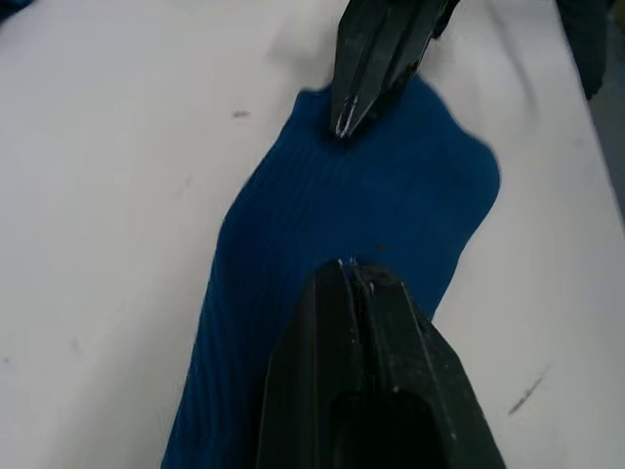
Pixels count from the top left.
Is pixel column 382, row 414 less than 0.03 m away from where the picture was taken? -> no
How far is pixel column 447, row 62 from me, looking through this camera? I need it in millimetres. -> The camera is 209 mm from pixel column 447, row 62.
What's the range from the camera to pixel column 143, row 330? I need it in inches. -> That's 4.2 in.
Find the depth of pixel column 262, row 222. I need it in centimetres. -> Maybe 12.1 cm.
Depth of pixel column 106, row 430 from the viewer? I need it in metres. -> 0.091 m, roughly.
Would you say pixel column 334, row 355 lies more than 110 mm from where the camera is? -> no
